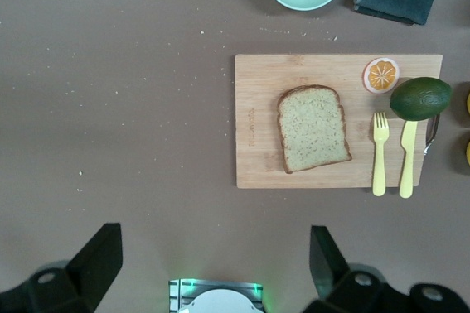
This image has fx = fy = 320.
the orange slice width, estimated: 6 centimetres.
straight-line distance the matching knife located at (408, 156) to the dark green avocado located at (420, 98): 13 centimetres.
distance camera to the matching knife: 55 centimetres.
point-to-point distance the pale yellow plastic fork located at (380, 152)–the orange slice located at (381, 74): 14 centimetres.
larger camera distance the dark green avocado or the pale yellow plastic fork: The pale yellow plastic fork.
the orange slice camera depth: 51 centimetres.
